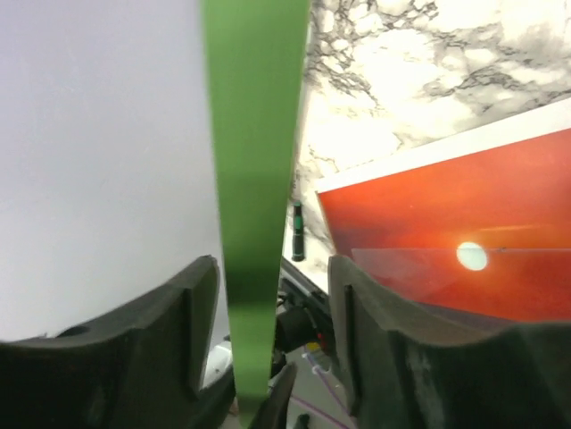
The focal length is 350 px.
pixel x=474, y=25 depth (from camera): 23.3 cm
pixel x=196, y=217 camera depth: 73.5 cm
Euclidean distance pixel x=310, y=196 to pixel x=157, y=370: 41.5 cm
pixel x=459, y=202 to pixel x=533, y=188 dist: 5.8 cm
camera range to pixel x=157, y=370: 8.2 cm
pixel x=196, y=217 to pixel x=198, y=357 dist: 64.0 cm
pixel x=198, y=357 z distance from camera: 11.7 cm
